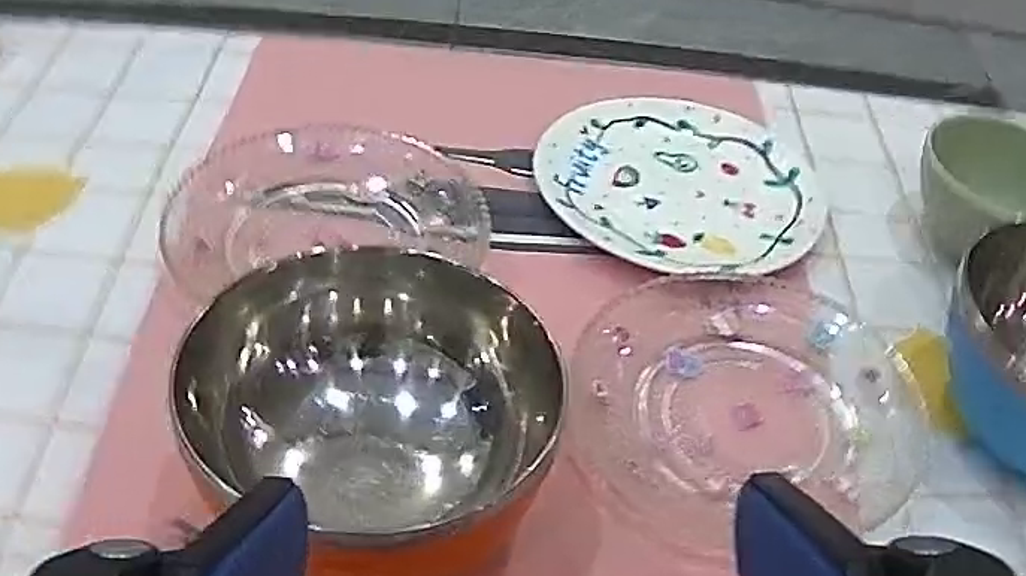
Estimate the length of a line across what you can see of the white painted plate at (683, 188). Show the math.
Actual size ≈ 15.2 cm
Opposite edges: (535, 166), (826, 212)
Size in pixels = √((826 - 535)² + (212 - 166)²) = 295 px
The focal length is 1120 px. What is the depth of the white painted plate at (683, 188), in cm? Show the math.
Distance from the camera = focal length × actual size / size in pixels = 1120 × 15.2 / 295 = 57.7 cm
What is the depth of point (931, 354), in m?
0.50
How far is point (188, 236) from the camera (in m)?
0.51
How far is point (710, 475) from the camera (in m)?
0.43
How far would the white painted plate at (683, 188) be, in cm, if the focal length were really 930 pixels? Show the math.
Distance from the camera = focal length × actual size / size in pixels = 930 × 15.2 / 295 = 47.9 cm
